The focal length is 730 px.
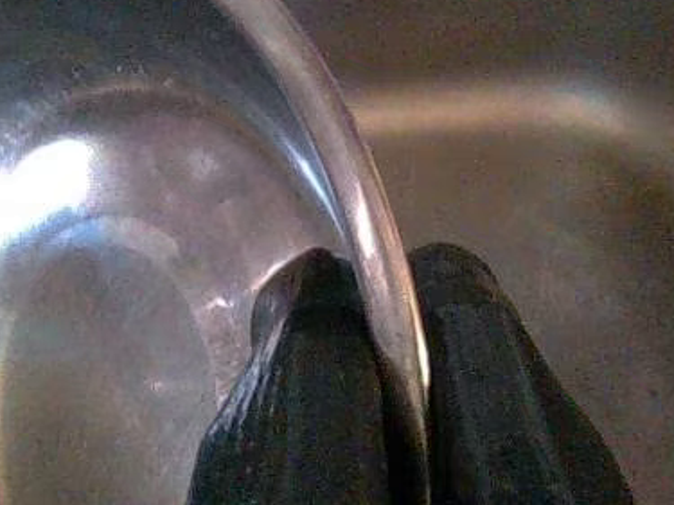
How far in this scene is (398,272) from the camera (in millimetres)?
70

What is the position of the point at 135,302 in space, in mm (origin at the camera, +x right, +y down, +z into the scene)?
(-38, 10, 136)

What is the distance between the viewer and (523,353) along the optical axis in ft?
0.226

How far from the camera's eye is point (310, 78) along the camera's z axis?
0.247ft

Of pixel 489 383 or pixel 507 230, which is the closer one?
pixel 489 383

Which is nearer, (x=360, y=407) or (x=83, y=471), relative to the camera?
(x=360, y=407)

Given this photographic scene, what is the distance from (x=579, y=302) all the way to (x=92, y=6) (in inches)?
8.78

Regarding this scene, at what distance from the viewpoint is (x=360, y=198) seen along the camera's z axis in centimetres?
7.2

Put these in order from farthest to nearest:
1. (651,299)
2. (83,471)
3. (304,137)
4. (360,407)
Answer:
(651,299)
(83,471)
(304,137)
(360,407)

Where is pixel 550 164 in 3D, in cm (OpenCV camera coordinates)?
(9.4, -3.9, 31.7)

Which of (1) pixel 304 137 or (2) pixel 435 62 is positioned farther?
(2) pixel 435 62

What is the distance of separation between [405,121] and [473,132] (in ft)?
0.101

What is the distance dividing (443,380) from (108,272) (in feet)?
0.302

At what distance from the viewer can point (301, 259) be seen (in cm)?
8.4

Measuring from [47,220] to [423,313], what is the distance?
10.6 cm

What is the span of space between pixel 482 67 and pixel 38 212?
213mm

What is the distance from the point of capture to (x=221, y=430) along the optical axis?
68 millimetres

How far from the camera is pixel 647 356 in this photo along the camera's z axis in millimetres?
270

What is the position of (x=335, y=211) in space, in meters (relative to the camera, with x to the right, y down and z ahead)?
(0.000, -0.004, 0.075)

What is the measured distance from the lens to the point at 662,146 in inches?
11.99

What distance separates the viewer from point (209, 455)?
0.067 meters

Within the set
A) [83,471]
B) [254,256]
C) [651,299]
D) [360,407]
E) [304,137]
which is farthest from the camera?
[651,299]

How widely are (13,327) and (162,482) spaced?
0.054m
